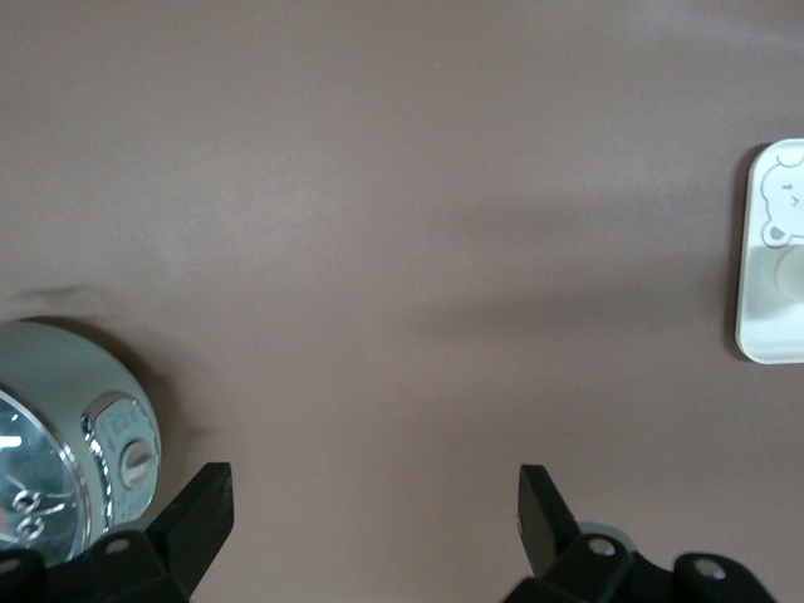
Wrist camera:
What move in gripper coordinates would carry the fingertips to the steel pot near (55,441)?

Measured from the fingertips in the end effector's frame, the steel pot near (55,441) lies 251 millimeters left, 55 millimeters down and 191 millimeters forward.

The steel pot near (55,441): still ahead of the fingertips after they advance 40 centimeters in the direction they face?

No

